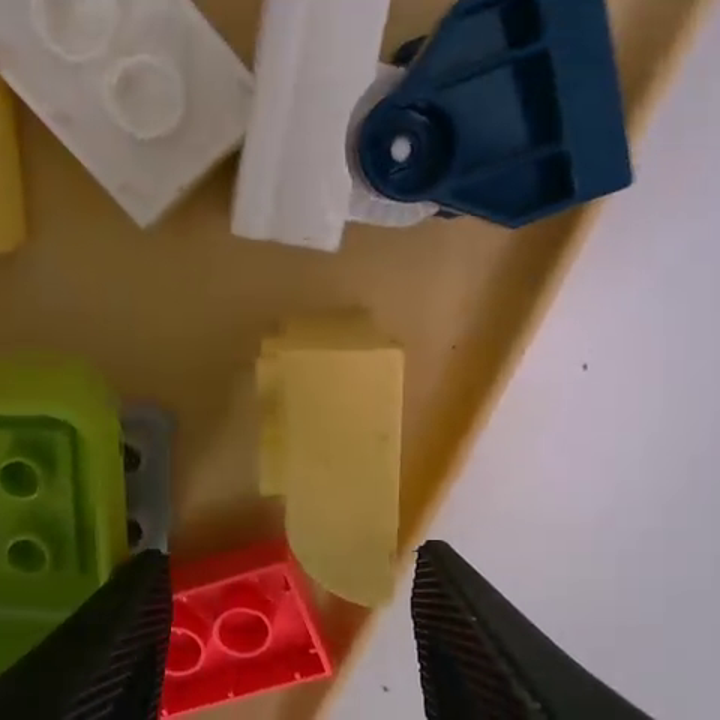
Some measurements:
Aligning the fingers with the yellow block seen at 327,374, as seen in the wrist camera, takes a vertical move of 0.030 metres up.
